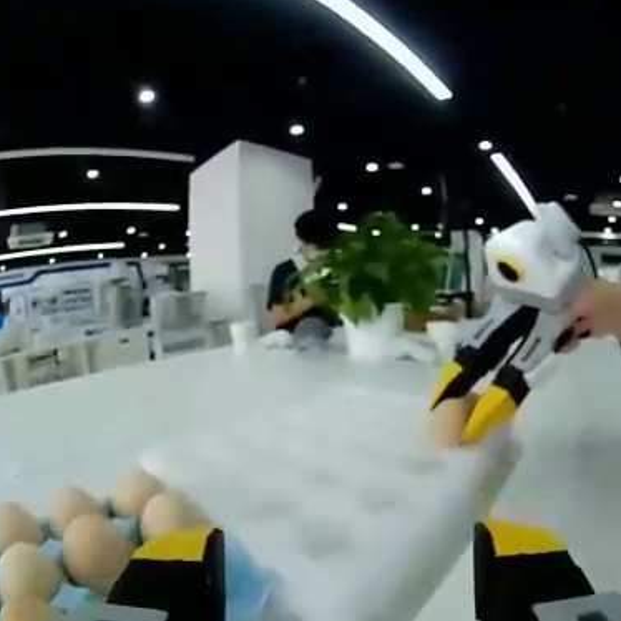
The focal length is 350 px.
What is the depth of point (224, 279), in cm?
337.4
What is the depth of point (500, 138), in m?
3.267
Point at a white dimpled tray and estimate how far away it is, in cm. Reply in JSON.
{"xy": [334, 488], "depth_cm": 22.9}
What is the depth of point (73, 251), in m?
4.457
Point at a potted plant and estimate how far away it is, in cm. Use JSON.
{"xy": [382, 273], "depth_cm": 69.2}
